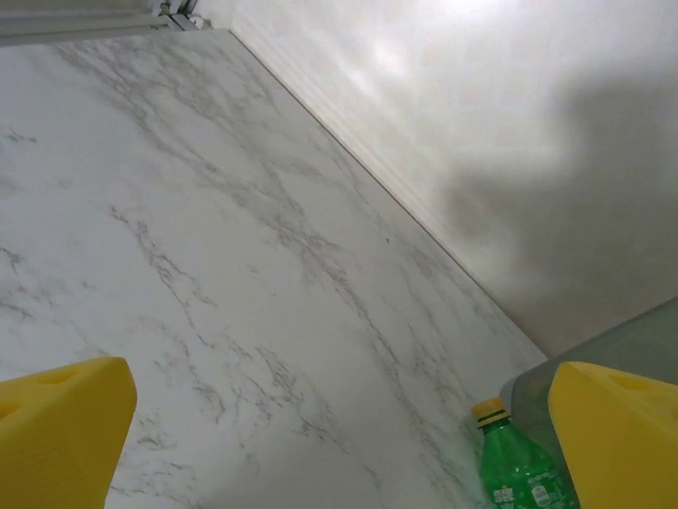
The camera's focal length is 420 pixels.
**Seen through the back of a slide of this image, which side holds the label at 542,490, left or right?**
left

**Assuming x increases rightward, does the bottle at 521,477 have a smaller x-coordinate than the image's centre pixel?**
no

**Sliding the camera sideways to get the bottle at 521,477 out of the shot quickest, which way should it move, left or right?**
left

